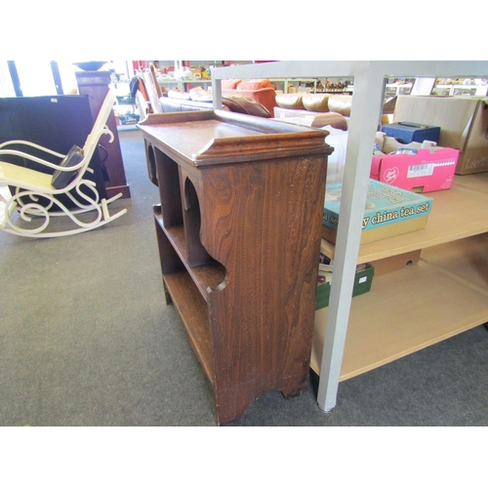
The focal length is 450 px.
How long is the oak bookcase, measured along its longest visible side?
Best guess, 0.84 m.

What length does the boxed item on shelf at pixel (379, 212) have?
It's 0.32 m long.

